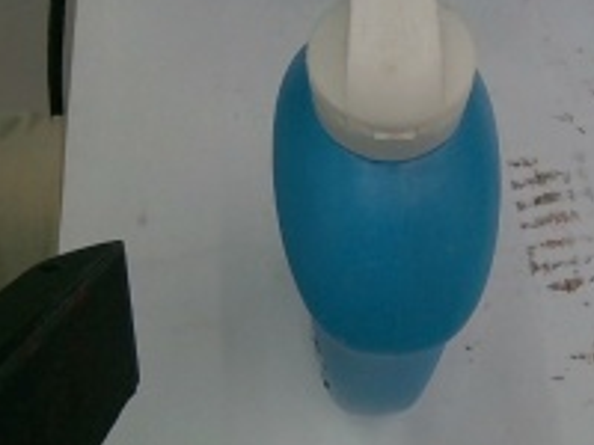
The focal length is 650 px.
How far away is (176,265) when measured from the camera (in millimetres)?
315

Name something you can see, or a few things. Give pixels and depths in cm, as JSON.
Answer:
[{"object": "white flip cap", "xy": [390, 51], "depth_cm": 11.4}]

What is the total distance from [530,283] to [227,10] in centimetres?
22.4

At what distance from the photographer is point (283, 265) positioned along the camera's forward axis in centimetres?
31.0

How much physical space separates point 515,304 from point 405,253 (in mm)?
179

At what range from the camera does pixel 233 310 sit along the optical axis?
0.304 meters

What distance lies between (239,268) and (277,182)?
6.60 inches

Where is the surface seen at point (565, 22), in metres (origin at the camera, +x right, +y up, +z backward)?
(0.151, 0.113, -0.349)

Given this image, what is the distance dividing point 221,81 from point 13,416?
0.300 metres

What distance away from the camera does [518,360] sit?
11.07 inches

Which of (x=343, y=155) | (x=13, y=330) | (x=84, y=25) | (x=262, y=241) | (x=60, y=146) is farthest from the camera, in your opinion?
(x=60, y=146)

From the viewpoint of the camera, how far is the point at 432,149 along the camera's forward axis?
12.9 centimetres

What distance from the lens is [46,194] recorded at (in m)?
0.465

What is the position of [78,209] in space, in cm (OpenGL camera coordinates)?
(-10.7, 0.6, -33.1)

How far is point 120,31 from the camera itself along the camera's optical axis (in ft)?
1.219

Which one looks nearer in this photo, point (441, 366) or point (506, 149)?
point (441, 366)

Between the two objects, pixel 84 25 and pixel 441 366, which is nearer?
pixel 441 366

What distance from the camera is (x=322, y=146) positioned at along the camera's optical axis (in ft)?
0.441
